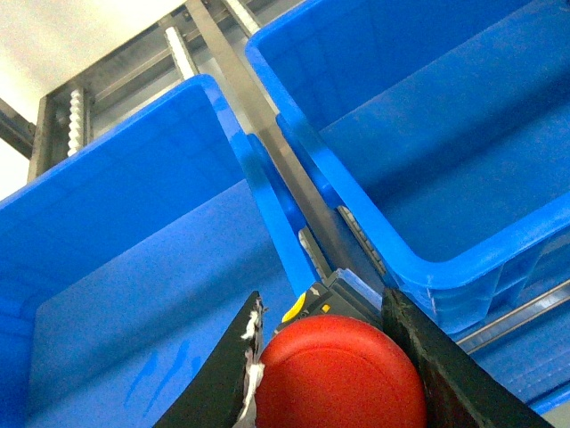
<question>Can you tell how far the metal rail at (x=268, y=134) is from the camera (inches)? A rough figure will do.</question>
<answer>20 in or so.</answer>
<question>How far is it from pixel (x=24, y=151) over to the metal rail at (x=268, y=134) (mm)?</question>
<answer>~652 mm</answer>
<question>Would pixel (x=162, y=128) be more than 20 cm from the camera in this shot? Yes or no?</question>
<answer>yes</answer>
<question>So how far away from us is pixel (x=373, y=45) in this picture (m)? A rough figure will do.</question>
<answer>Maybe 0.43 m.</answer>
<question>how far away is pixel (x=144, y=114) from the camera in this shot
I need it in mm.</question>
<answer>I'd say 380 mm.</answer>
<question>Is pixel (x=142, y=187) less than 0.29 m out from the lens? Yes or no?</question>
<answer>no</answer>
